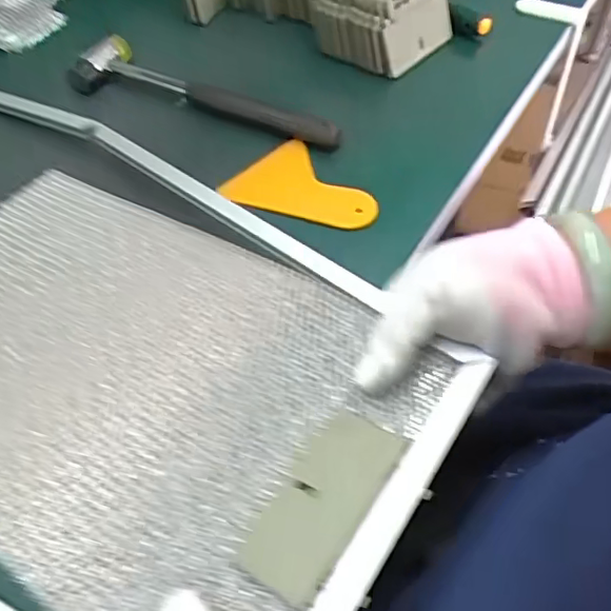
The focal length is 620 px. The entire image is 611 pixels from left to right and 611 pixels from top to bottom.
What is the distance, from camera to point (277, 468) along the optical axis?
29.3 cm

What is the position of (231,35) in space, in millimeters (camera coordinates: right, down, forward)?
(-72, -260, 595)

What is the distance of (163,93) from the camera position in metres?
0.511

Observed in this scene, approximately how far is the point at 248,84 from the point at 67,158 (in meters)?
0.192

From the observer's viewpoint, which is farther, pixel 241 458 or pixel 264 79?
pixel 264 79

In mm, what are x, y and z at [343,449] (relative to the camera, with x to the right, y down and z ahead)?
(18, 67, 290)

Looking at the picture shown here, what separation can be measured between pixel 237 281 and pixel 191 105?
0.692ft

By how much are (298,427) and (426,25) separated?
0.385 metres

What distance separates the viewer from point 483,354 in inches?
11.95

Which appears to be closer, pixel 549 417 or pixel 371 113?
pixel 549 417

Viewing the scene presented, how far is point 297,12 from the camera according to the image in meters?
0.553

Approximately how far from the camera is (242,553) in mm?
270

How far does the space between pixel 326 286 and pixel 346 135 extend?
0.265 metres

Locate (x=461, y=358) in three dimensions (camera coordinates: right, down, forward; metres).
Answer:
(0.078, 0.026, 0.306)

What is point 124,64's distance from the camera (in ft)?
1.702

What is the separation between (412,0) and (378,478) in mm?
409

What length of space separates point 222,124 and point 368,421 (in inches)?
11.79

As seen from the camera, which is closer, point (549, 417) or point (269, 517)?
point (269, 517)

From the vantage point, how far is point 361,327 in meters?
0.328

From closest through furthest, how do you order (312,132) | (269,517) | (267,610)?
(267,610) < (269,517) < (312,132)

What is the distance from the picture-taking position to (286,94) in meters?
0.575

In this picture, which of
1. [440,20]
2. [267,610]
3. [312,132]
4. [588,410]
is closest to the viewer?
[267,610]

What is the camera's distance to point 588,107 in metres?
0.662
